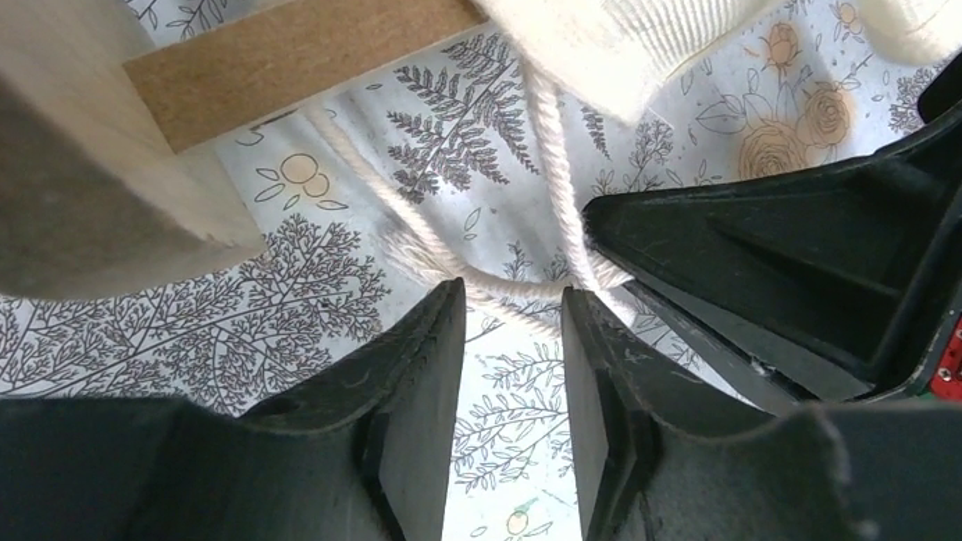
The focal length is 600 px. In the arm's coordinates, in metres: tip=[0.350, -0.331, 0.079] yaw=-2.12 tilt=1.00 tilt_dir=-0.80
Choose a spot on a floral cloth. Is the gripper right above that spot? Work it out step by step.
Floral cloth: at (791, 102)
Spot straight below the gripper: (449, 295)
Gap right in the picture: about 0.155 m
Gap up in the picture: about 0.084 m
Picture right, in the arm's axes = (cos(yaw), sin(yaw)) = (cos(-2.12), sin(-2.12)) = (-0.522, -0.853)
Picture up, in the arm's axes = (-sin(yaw), cos(yaw)) = (0.853, -0.522)
Move = gap right * picture right + gap up * picture up = 0.155 * (-0.522, -0.853) + 0.084 * (0.853, -0.522) = (-0.009, -0.176) m
Target = tip + move = (0.350, -0.331) + (-0.009, -0.176) = (0.341, -0.507) m
Distance to move = sqrt((-0.009)^2 + (-0.176)^2) = 0.176 m
Lined up (within 0.02 m)? 0.176 >= 0.02, so no
